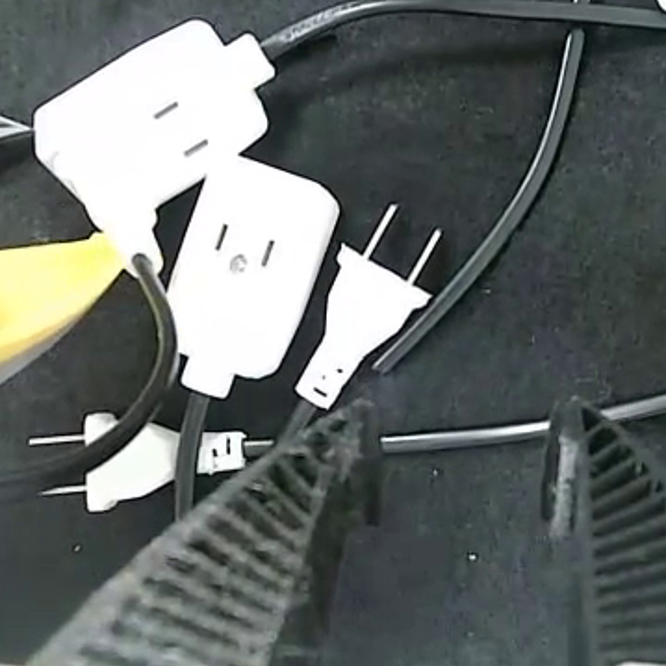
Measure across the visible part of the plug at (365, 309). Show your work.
Actual size ≈ 1.9 cm
Opposite edges: (335, 281), (392, 334)
Size in pixels = √((392 − 335)² + (334 − 281)²) = 78 px
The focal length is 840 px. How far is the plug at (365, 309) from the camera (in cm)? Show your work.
Depth = focal length × actual size / size in pixels = 840 × 1.9 / 78 = 20.5 cm
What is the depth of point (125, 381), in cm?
21.7
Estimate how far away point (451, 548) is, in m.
0.206
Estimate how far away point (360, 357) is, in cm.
20.5
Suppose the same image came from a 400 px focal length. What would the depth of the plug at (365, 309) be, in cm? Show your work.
Depth = focal length × actual size / size in pixels = 400 × 1.9 / 78 = 9.7 cm
